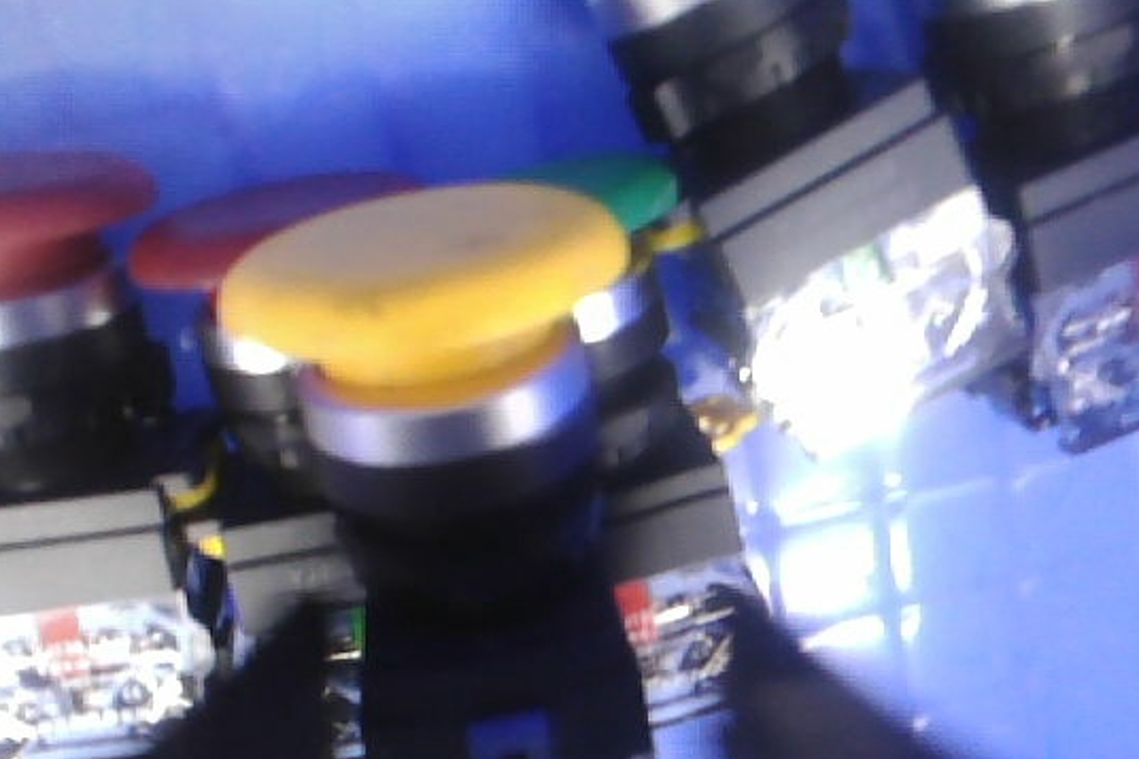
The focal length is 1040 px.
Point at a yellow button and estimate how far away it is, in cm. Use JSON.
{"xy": [428, 290], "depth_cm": 8.6}
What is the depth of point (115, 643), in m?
0.137
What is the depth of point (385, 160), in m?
0.152
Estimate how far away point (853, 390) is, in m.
0.142
